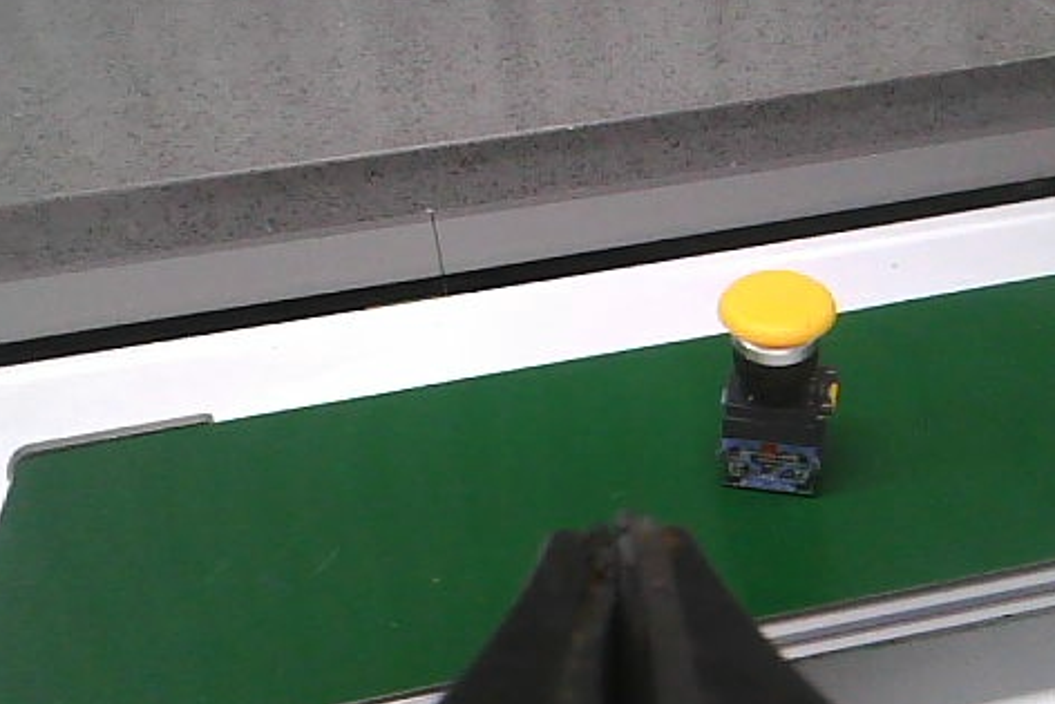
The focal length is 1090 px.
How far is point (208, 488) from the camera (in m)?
0.414
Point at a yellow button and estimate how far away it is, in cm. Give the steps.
Position in the image: (774, 309)
Edges: (718, 309), (834, 309)
Size in the image = 834 - 718 = 116 px
Physical size: about 3.7 cm
Depth = focal length * physical size / size in the image = 1090 * 3.7 / 116 = 34.8 cm
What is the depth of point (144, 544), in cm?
39.5
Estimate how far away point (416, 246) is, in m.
0.613
